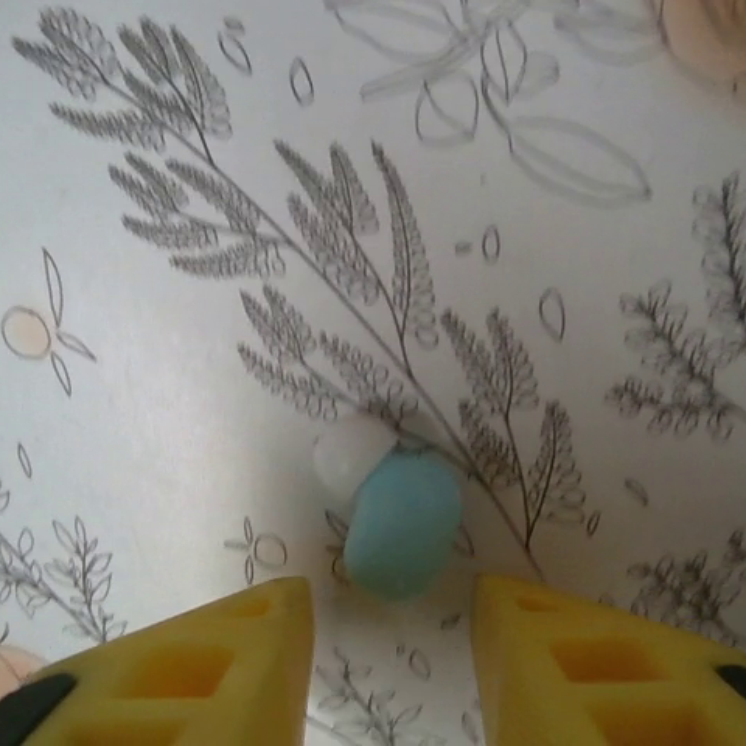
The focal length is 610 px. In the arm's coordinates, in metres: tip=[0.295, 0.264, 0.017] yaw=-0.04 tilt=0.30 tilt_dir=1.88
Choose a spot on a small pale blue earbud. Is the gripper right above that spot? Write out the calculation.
Small pale blue earbud: at (403, 524)
Where the gripper would land: (393, 603)
Gap right in the picture ≈ 0.002 m
Gap up in the picture ≈ 0.015 m
Picture right, in the arm's axes = (cos(yaw), sin(yaw)) = (cos(-0.04), sin(-0.04)) = (0.999, -0.040)
Picture up, in the arm's axes = (-sin(yaw), cos(yaw)) = (0.040, 0.999)
Move = gap right × picture right + gap up × picture up = 0.002 × (0.999, -0.040) + 0.015 × (0.040, 0.999) = (0.003, 0.015) m
New position = tip + move = (0.295, 0.264) + (0.003, 0.015) = (0.298, 0.279) m
Length of the move = √(0.003² + 0.015²) = 0.015 m
Lined up (within 0.02 m)? 0.015 < 0.02, so yes
